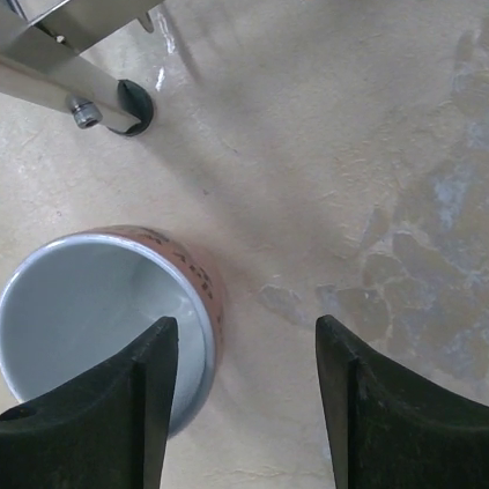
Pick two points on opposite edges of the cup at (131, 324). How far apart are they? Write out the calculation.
Actual size ≈ 6.6 cm
Opposite edges: (1, 297), (222, 344)
Apparent size = √((222 − 1)² + (344 − 297)²) = 226 px
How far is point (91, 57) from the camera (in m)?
0.201
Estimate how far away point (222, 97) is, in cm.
20.1
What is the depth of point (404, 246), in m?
0.208
